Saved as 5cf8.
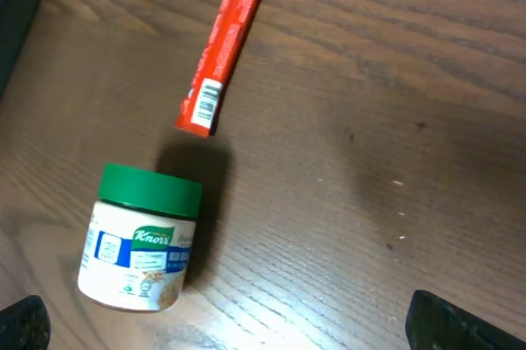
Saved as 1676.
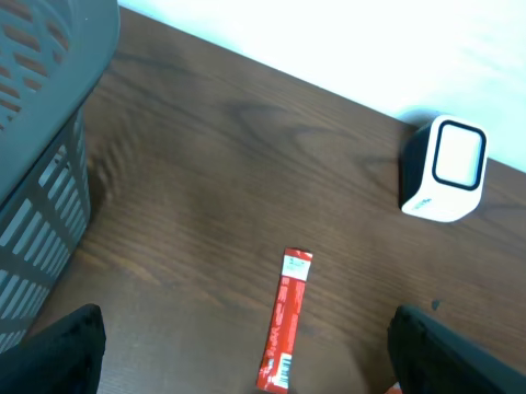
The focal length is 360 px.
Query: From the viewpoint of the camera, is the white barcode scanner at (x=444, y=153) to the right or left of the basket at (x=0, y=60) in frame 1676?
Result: right
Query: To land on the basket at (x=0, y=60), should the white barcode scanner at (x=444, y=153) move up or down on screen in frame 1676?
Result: up
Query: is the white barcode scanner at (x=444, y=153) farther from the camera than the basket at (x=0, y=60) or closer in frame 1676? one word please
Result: farther
